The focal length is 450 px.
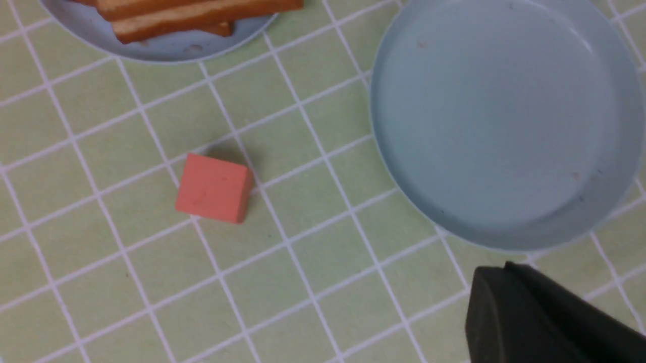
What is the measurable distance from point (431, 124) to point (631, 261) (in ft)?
0.54

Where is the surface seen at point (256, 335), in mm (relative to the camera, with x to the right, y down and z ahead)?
(-44, 94, 290)

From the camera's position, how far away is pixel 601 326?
86mm

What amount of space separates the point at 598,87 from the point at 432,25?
0.12 metres

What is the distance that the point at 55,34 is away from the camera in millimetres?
307

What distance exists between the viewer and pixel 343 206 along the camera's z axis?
0.30 metres

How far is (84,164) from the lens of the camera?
0.975 ft

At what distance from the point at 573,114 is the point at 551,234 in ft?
0.28

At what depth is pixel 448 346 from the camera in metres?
0.29

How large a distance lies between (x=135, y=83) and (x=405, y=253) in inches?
8.37

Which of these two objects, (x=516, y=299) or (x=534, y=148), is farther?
(x=534, y=148)

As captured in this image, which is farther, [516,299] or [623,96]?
[623,96]

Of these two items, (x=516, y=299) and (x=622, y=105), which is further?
(x=622, y=105)

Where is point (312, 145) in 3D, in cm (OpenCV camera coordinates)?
(-0.9, -2.8, 30.7)

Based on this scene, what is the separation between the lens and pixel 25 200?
293 mm

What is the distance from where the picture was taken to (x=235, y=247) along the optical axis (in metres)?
0.30

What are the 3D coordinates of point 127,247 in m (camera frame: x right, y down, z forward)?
(-0.126, 0.039, 0.292)

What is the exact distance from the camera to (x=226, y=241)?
0.971 feet

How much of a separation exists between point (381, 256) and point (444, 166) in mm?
74

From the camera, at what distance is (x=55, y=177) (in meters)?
0.29
